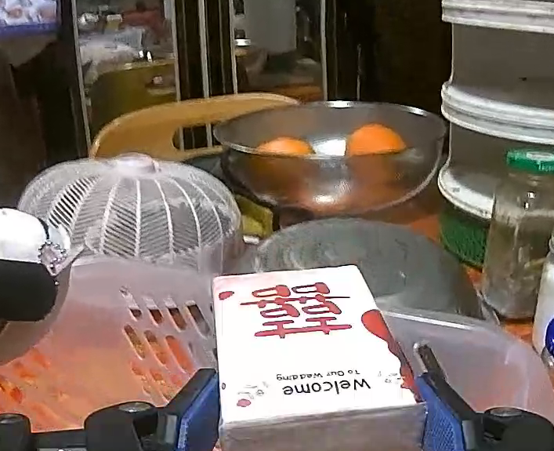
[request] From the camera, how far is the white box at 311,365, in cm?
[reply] 13.1 cm
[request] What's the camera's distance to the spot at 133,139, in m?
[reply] 0.889 m
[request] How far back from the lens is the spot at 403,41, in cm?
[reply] 126.3 cm
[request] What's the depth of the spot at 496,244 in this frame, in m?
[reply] 0.486 m
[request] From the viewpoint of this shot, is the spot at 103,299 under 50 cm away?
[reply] Yep
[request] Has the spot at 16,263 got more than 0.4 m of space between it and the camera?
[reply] Nope
